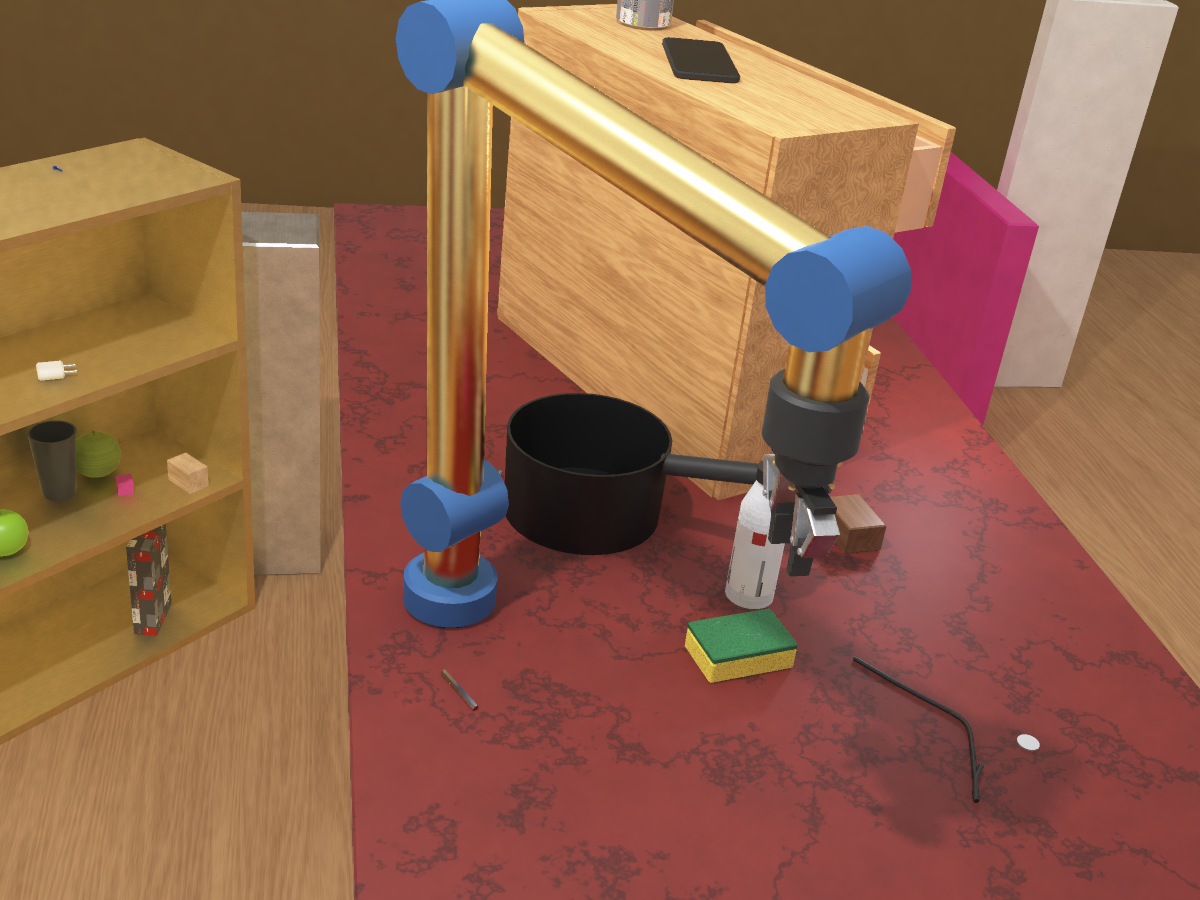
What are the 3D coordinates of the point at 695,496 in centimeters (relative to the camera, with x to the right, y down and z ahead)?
(10.4, 5.1, 148.2)

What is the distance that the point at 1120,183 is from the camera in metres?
3.175

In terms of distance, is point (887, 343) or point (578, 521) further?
point (887, 343)

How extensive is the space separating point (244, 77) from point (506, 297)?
2.334 m

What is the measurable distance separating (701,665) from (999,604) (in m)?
0.344

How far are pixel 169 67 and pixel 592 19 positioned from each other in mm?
2501

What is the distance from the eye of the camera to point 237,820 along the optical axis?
1.944 metres

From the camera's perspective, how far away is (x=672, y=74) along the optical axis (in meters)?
1.435

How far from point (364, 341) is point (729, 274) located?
0.553m

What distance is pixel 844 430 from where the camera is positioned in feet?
2.931

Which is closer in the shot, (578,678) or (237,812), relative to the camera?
(578,678)

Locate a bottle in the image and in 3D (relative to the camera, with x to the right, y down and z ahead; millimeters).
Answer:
[754,552], at (146, 97, 1283)

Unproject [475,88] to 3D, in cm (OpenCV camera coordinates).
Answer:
(-9.2, -26.7, 100.3)

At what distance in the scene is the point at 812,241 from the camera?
867 mm

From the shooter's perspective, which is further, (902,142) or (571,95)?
(902,142)

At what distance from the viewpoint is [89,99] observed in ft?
12.361

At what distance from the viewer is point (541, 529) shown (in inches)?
53.61

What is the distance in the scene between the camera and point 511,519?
4.573 feet

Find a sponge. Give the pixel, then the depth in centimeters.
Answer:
[740,645], 121.8 centimeters
